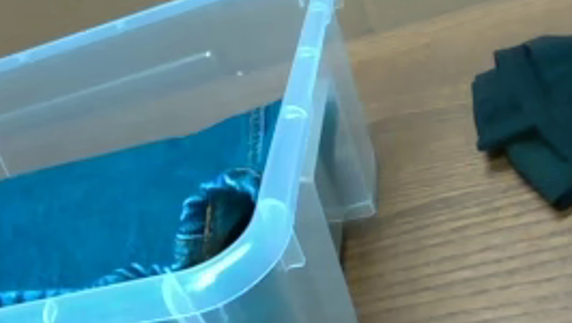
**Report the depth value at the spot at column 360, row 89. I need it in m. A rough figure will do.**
0.56

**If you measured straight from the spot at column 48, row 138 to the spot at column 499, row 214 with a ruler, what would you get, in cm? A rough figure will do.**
32

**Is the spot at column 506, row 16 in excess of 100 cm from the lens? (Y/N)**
N

